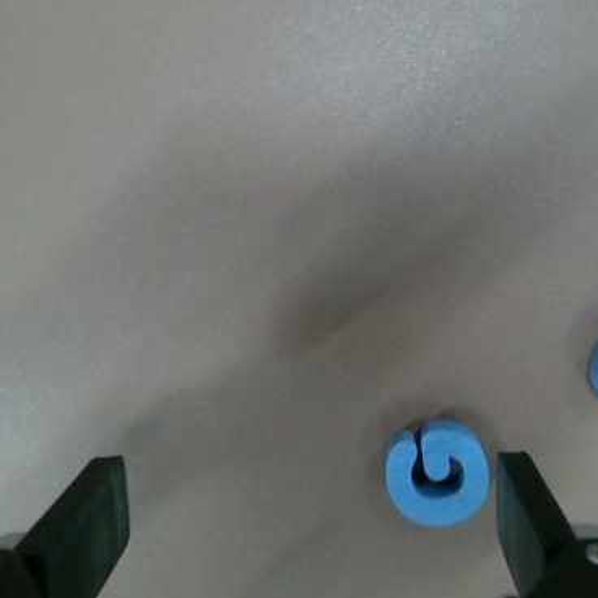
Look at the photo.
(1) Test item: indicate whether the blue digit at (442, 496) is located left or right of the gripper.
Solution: right
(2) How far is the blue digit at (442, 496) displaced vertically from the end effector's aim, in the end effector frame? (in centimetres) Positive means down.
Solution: 2.3
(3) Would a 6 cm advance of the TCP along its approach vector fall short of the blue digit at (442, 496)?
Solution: no
